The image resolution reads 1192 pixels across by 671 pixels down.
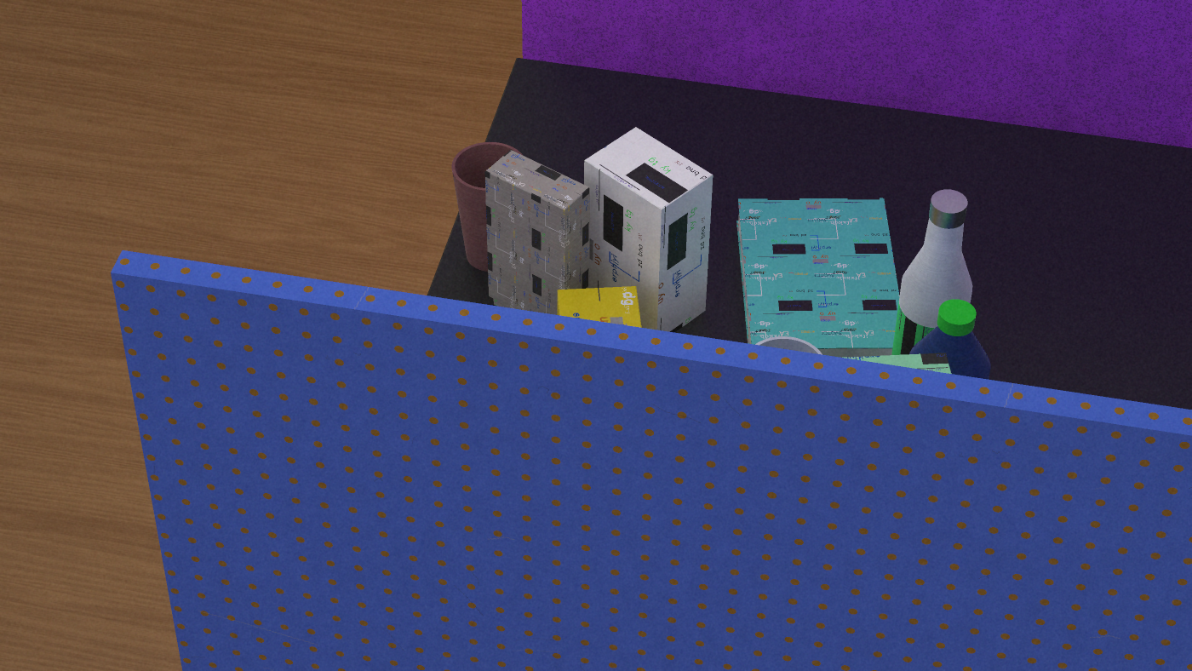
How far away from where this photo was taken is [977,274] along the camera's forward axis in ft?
7.354

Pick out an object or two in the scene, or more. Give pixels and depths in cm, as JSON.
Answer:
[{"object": "book", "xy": [819, 273], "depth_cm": 219.8}]

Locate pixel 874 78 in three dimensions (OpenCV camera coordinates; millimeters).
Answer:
(290, -267, 2487)

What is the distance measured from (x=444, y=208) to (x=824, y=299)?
1559 mm

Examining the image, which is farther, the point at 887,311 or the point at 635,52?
the point at 635,52

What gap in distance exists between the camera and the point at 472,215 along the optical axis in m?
2.185

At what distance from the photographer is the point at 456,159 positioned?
7.173ft

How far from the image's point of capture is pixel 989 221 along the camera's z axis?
7.531 feet

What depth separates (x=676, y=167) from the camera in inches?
82.43

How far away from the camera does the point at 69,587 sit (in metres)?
3.115

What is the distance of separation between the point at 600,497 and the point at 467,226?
79.4cm

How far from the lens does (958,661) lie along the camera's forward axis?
58.35 inches

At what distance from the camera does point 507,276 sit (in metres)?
2.168

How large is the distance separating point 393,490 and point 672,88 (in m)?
1.039

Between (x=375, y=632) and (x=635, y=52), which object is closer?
(x=375, y=632)

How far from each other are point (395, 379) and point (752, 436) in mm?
213

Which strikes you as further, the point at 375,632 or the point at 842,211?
the point at 842,211

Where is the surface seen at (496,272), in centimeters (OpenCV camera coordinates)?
(-9.0, -5.8, 217.3)
